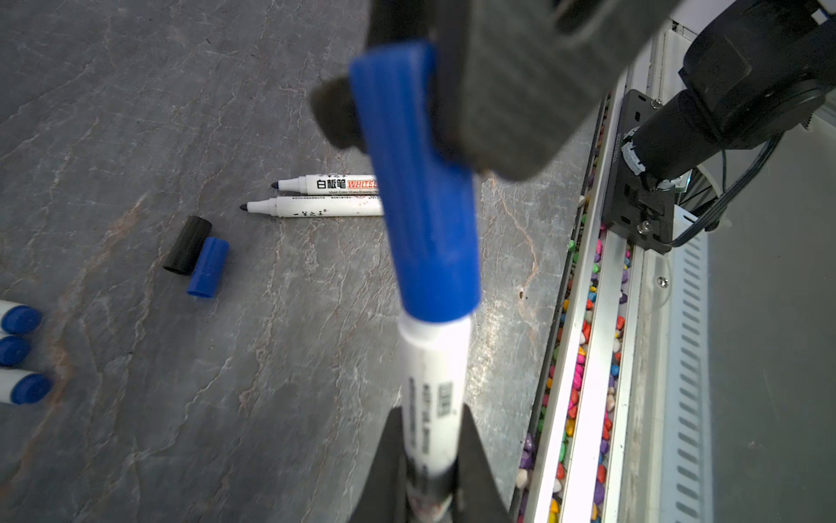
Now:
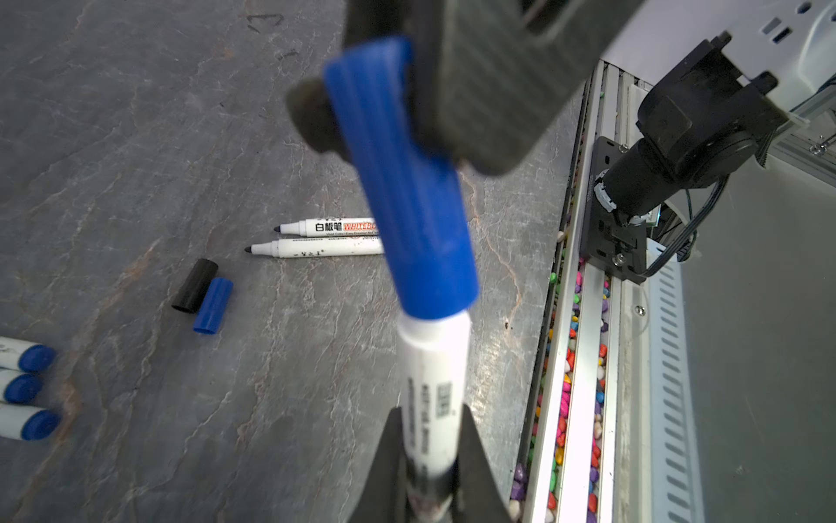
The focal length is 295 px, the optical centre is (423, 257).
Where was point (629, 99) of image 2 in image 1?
[666, 47]
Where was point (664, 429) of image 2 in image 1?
[678, 403]
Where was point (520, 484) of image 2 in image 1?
[529, 453]
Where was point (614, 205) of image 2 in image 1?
[643, 168]
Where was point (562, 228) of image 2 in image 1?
[583, 192]
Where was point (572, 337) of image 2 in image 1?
[589, 309]
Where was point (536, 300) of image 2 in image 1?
[553, 269]
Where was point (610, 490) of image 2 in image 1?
[620, 462]
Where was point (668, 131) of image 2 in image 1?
[720, 79]
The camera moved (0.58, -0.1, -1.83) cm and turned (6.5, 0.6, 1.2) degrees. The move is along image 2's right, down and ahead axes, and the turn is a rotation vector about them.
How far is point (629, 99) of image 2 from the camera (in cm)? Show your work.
In image 1: (666, 47)
Lens distortion: small, but non-square pixels can throw off triangulation
Depth ~ 47.4 cm
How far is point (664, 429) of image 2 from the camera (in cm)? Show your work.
In image 1: (678, 403)
Lens distortion: small, but non-square pixels can throw off triangulation
Depth ~ 24.0 cm
